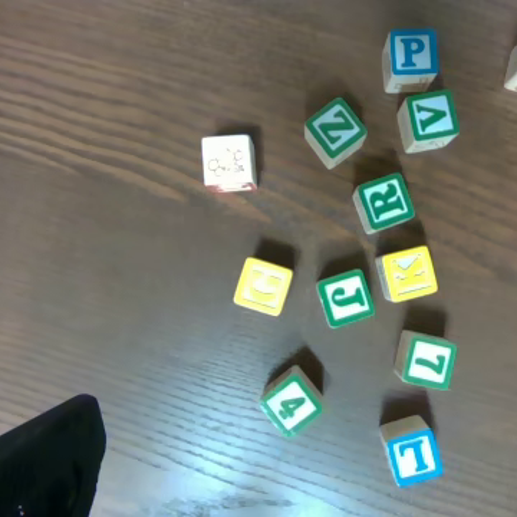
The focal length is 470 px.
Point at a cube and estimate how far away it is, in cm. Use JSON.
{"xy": [336, 129], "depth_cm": 29.3}
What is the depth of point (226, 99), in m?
0.32
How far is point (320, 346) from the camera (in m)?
0.32
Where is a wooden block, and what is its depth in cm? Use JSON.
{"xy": [410, 52], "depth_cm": 29.6}
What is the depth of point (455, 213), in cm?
32.5
